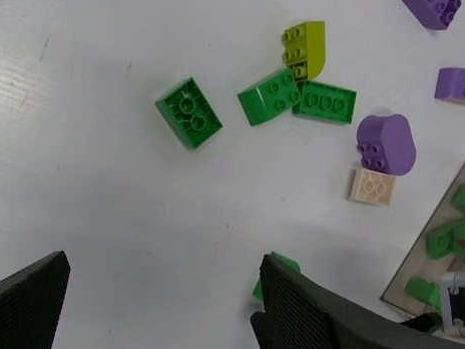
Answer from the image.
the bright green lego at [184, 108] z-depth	31.7 centimeters
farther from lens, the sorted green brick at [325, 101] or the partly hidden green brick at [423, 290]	the partly hidden green brick
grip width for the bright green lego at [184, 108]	3.5 centimeters
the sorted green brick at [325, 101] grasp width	3.1 centimeters
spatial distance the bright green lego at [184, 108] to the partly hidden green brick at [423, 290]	35.2 centimeters
